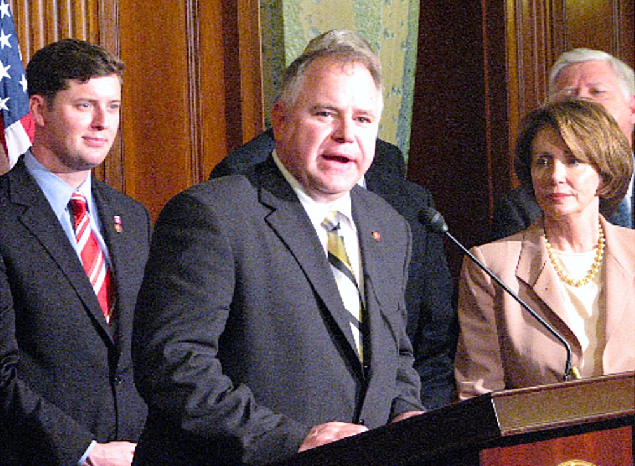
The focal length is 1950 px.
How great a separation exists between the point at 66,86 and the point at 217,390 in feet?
7.23

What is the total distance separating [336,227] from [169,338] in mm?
743

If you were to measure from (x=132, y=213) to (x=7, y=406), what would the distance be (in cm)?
109

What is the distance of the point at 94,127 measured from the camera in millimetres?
5487

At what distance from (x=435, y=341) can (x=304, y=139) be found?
2.12 m

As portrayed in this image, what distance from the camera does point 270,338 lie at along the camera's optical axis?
372 cm

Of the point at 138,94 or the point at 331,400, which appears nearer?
the point at 331,400

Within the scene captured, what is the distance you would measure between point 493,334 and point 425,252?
35.4 inches

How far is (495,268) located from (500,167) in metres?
2.81

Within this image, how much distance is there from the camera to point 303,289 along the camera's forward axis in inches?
151

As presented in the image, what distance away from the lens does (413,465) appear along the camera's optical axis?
2899mm

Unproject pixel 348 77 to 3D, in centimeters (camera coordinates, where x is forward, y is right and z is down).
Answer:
(403, 7, -32)

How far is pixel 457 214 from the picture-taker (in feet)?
28.0

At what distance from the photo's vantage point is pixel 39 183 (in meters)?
5.32

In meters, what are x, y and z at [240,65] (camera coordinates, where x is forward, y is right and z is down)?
(7.47, -0.29, -0.64)

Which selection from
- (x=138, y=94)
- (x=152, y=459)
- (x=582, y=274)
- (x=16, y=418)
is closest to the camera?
(x=152, y=459)

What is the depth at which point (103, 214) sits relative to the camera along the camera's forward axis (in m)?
5.45

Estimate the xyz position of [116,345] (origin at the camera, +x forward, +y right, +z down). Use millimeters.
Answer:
(5083, -525, 293)

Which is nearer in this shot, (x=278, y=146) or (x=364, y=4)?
(x=278, y=146)

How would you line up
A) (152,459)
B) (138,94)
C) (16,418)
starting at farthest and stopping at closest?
(138,94) > (16,418) > (152,459)

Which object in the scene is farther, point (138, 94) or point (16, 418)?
point (138, 94)

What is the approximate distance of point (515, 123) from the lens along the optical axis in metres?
8.33

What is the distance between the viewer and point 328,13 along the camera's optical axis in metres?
7.73
